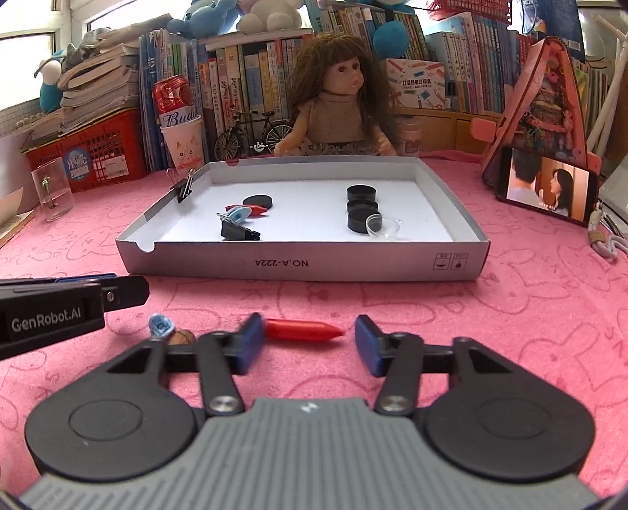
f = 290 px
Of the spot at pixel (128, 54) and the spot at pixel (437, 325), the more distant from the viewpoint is the spot at pixel (128, 54).
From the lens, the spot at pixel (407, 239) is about 10.2 in away.
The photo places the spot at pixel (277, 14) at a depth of 16.8 in.
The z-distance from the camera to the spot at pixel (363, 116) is 16.8 in.
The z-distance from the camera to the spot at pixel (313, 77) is 14.9 in.
